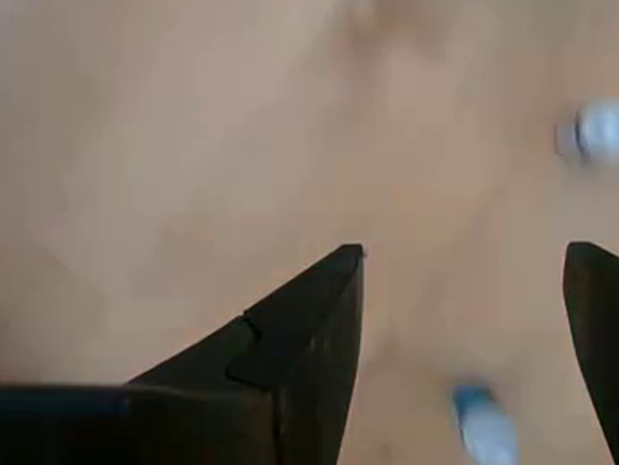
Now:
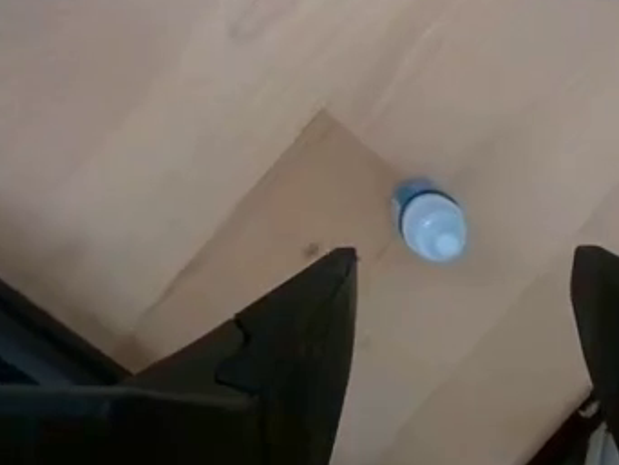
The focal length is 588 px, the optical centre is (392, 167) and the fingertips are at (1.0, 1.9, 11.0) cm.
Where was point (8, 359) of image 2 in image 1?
out of view
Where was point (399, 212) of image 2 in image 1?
[457, 413]
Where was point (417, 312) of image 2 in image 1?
out of view
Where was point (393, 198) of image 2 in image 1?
[451, 403]
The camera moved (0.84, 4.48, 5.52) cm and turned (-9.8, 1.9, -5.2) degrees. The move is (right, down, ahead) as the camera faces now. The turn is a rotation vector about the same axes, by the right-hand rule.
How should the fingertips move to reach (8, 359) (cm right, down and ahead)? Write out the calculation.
Match in image 1: out of view, so can't triangulate
Depth by eye ~ 17.2 cm
Right of the camera ~ -11.4 cm
Down from the camera ~ 5.7 cm
From the fingertips = (right, down, depth) - fingertips = (-11.4, 5.7, 17.2) - (1.0, 1.9, 11.0) = (-12.4, 3.8, 6.2) cm
Between the fingers? no
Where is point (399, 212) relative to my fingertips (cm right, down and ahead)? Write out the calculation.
Match in image 1: (457, 413)
Lens distortion: small
Without the rotation = (457, 413) rotated by (9.8, -1.9, 5.2) degrees = (417, 305)
Shift in y = 305 - 212 = 93 px
Pixels from centre = 305 - 167 = 138 px
Depth = (focal length * move down - pixels from centre * move ahead) / shift = (588 * 4.48 - 138 * 5.52) / 93 = (2634.24 - 761.76) / 93 = 1872.48 / 93 = 20.1 cm
Right of the camera = (x - centre x) * depth / focal length = (399 - 392) * 20.1 / 588 = 0.2 cm
Down from the camera = (y - centre y) * depth / focal length = (212 - 167) * 20.1 / 588 = 1.5 cm
From the fingertips = (right, down, depth) - fingertips = (0.2, 1.5, 20.1) - (1.0, 1.9, 11.0) = (-0.8, -0.4, 9.1) cm
Between the fingers? no
